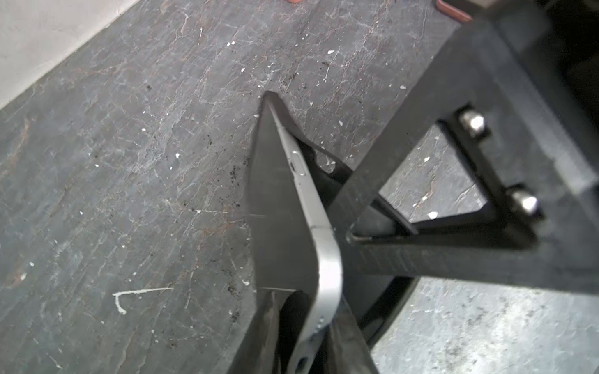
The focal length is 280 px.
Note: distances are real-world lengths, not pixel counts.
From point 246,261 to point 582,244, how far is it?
0.268m

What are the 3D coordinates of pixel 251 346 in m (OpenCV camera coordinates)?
(-0.012, 0.036, 0.073)

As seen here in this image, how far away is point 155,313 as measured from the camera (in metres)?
0.299

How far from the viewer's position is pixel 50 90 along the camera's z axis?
422mm

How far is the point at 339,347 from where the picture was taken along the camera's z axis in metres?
0.073

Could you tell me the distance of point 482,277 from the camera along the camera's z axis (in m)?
0.079

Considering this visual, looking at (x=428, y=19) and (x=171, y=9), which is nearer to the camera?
(x=428, y=19)

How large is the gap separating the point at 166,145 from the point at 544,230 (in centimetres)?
37.4

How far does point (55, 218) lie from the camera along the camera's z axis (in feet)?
1.164

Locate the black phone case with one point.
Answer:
(328, 174)

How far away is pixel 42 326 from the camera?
1.045ft

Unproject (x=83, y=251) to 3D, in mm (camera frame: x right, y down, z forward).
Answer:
(-253, 68, 335)

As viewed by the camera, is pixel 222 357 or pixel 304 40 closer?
pixel 222 357

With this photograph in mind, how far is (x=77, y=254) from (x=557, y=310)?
1.588 feet

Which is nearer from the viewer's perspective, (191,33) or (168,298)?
(168,298)

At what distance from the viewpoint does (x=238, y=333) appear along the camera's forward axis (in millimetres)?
279

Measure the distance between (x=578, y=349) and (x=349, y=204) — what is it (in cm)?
27.1

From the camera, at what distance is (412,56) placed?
0.328m
